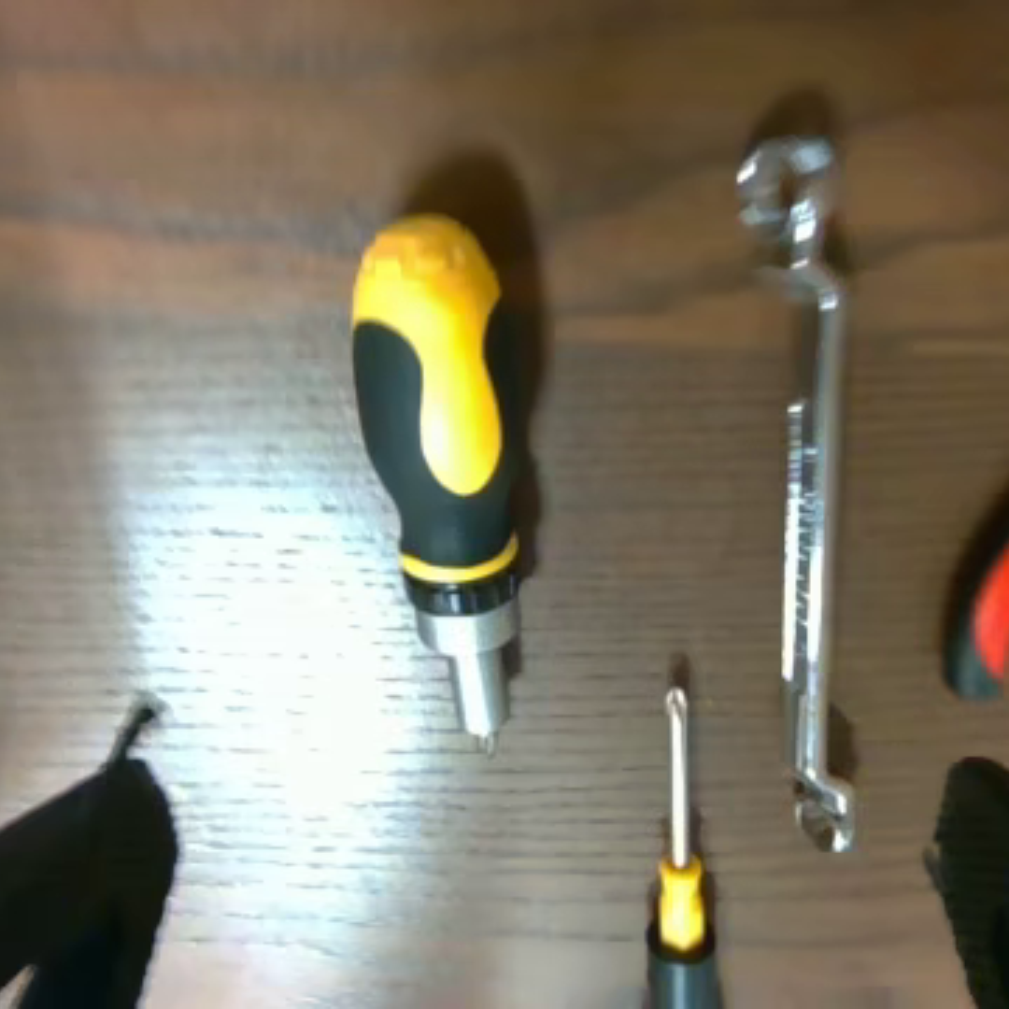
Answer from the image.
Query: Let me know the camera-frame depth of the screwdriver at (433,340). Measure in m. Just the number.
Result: 0.156
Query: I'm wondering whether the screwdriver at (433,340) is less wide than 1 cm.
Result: No.
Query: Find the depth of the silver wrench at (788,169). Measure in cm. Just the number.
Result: 17.3
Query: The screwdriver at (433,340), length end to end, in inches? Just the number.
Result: 3.4
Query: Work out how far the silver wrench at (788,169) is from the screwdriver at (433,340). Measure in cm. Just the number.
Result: 7.6
